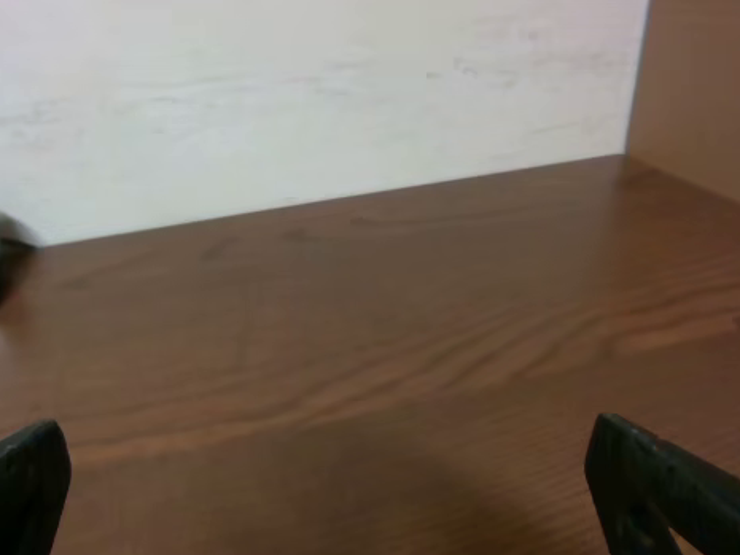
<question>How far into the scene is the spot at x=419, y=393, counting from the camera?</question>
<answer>Close to 34.3 cm.</answer>
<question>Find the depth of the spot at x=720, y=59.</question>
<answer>The spot at x=720, y=59 sits about 57.6 cm away.</answer>
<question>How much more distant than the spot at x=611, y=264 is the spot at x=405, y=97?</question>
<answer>About 12.2 cm.</answer>
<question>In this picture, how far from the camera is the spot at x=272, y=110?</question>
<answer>Close to 56.0 cm.</answer>
